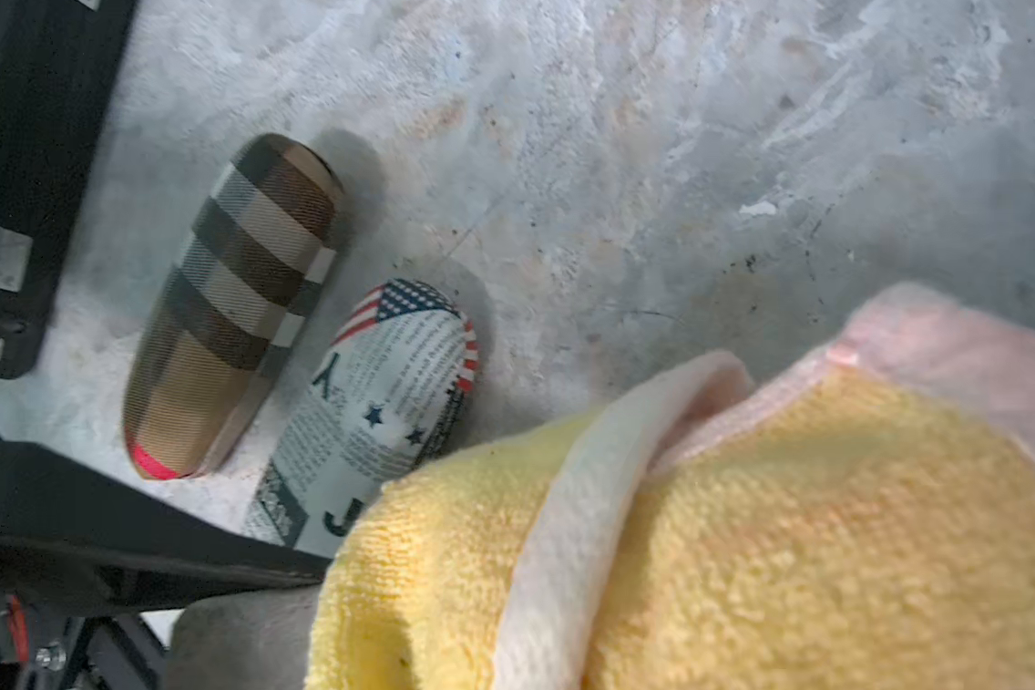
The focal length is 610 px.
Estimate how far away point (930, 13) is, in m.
0.186
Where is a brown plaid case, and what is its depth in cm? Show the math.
Pixel: (237, 303)
Edge pixels: (165, 282), (292, 343)
Size in pixels = sqrt((292 - 165)^2 + (343 - 282)^2) = 141 px
True size ≈ 6.0 cm
Depth = focal length * true size / size in pixels = 610 * 6.0 / 141 = 26.0 cm
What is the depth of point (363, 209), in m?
0.282
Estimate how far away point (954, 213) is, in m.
0.177
